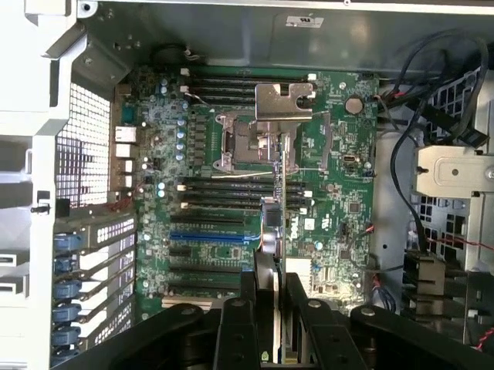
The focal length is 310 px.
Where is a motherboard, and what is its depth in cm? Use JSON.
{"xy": [203, 175], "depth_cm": 37.0}
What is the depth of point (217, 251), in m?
0.372
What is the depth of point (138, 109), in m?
0.368
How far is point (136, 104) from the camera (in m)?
0.368
